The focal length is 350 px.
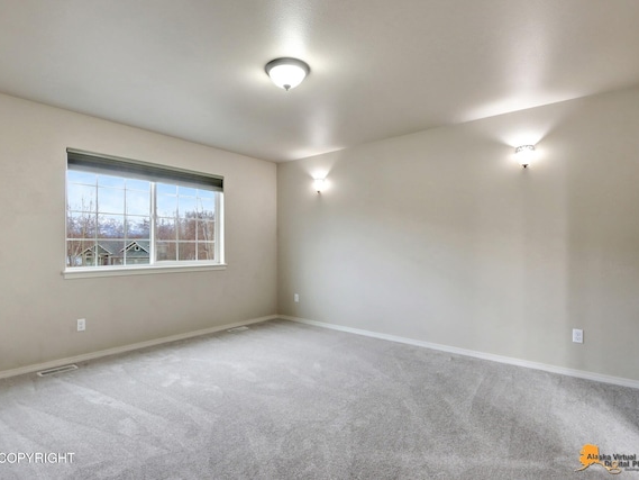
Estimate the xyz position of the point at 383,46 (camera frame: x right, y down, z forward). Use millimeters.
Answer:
(431, -1308, 2402)

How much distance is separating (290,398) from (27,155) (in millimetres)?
3207

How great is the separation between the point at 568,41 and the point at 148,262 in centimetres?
443

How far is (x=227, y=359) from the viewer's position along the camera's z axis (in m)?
3.57

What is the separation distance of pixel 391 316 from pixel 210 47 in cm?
344

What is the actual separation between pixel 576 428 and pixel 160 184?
457 centimetres

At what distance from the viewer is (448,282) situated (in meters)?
3.97

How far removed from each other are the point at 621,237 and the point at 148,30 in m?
3.95

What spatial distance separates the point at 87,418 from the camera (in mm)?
2321

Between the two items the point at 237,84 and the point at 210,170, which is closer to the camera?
the point at 237,84

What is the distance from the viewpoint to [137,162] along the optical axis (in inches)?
157

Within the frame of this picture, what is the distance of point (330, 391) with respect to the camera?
282 cm

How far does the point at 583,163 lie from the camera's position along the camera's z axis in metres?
3.21

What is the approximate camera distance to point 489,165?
12.2 ft

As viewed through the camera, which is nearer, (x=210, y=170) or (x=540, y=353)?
(x=540, y=353)

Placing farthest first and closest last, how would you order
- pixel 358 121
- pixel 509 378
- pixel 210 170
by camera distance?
pixel 210 170 > pixel 358 121 > pixel 509 378

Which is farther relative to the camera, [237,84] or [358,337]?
[358,337]

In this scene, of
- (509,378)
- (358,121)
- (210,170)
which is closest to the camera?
(509,378)

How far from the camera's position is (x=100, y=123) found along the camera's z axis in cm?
368

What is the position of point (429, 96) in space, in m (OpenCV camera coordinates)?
(0.98, -1.29, 3.19)

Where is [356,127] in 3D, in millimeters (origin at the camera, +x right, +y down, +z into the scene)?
(418, -1278, 4027)

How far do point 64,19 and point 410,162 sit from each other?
3.45 metres

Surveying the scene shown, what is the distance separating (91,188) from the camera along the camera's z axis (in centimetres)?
374
